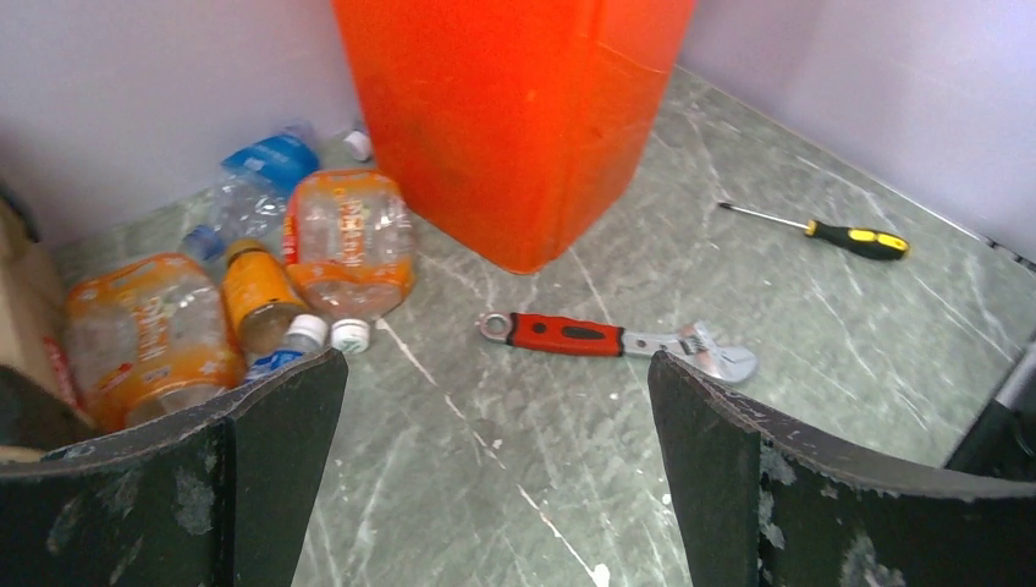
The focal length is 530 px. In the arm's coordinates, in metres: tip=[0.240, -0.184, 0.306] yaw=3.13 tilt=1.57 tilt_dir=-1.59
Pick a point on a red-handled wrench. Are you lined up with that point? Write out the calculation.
Red-handled wrench: pixel (611, 339)
Spot straight below the gripper: (487, 577)
Offset right in the picture: about 0.106 m
Offset up in the picture: about 0.196 m
Picture right, in the arm's axes = (cos(yaw), sin(yaw)) = (cos(3.13), sin(3.13)) = (-1.000, 0.012)
Picture up, in the arm's axes = (-sin(yaw), cos(yaw)) = (-0.012, -1.000)
Move = offset right * picture right + offset up * picture up = 0.106 * (-1.000, 0.012) + 0.196 * (-0.012, -1.000) = (-0.108, -0.195) m
Target = tip + move = (0.240, -0.184) + (-0.108, -0.195) = (0.132, -0.379) m
Distance to move = sqrt((-0.108)^2 + (-0.195)^2) = 0.223 m
Lined up (within 0.02 m)? 0.223 >= 0.02, so no
